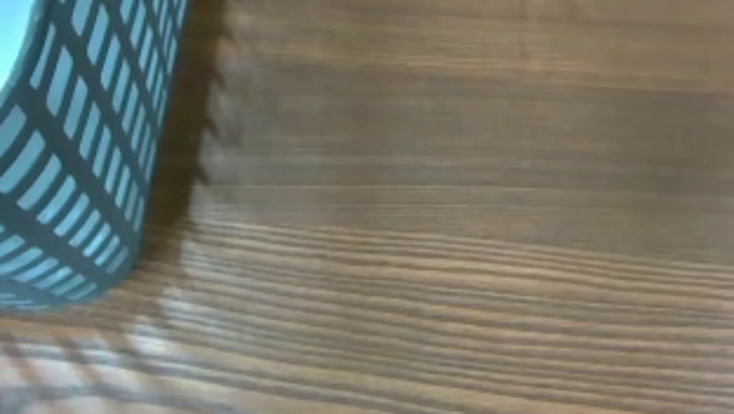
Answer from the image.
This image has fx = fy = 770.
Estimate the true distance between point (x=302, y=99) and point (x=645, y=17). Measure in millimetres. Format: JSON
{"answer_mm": 261}

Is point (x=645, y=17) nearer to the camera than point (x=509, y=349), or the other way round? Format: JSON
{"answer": "point (x=509, y=349)"}

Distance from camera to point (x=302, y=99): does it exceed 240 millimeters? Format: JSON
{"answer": true}

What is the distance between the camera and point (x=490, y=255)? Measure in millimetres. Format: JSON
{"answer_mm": 486}

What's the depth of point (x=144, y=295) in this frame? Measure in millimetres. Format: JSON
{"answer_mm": 483}

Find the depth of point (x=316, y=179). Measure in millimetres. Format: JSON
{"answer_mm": 506}

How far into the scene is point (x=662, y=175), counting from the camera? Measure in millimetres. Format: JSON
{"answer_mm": 502}

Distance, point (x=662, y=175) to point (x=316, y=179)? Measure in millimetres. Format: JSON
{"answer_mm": 230}

